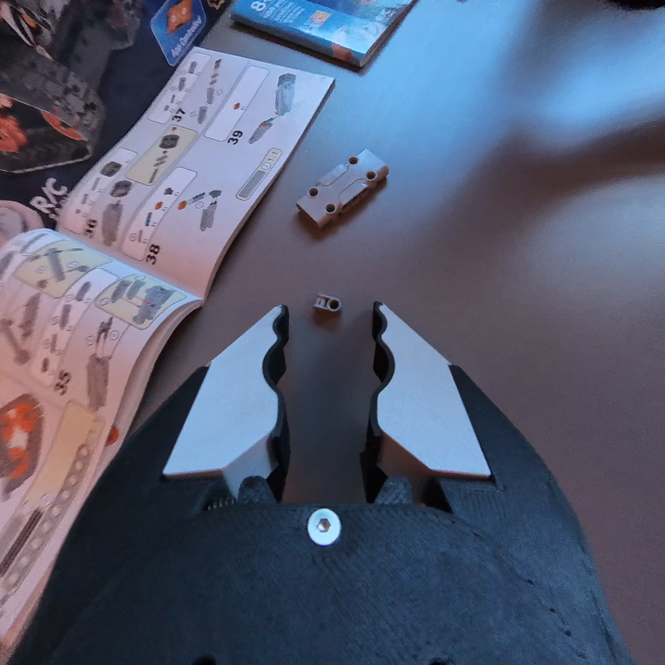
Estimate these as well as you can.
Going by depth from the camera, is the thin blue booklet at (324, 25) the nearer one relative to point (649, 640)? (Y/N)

N.

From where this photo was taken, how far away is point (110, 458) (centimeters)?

14.6 cm.

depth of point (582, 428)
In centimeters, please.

13.0 cm.

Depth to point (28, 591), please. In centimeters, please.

13.4 cm.

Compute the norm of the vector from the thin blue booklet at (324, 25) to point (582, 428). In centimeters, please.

30.8 cm.

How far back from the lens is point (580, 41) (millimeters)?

186 mm.

